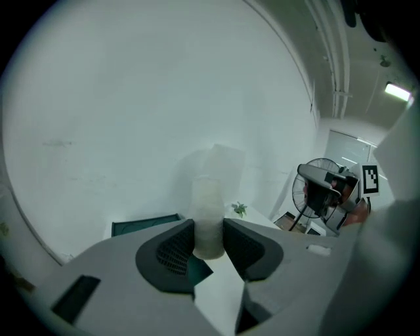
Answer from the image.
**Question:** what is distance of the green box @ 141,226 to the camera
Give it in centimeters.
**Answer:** 25.9 centimeters

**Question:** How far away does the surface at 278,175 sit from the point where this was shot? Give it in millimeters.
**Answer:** 815 millimeters

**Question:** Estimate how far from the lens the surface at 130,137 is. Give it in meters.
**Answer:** 0.257 meters

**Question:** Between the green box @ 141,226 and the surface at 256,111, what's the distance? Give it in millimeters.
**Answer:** 714 millimeters

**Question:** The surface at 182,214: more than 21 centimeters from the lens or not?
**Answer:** yep

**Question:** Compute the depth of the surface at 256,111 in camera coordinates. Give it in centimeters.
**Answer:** 46.0 centimeters

